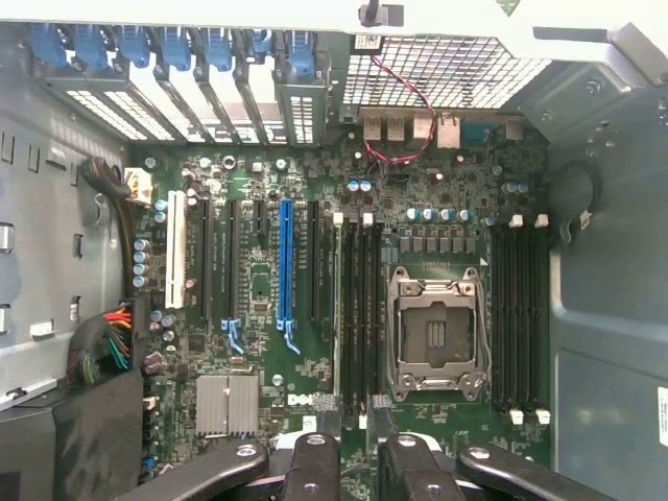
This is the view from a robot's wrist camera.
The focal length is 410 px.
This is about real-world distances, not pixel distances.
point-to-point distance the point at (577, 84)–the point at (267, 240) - 22.4 cm
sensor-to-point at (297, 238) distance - 31.9 cm
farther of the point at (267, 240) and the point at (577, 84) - the point at (267, 240)
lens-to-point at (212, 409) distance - 30.1 cm
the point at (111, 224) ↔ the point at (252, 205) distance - 10.2 cm
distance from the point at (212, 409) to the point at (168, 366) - 4.7 cm
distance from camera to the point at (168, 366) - 31.0 cm
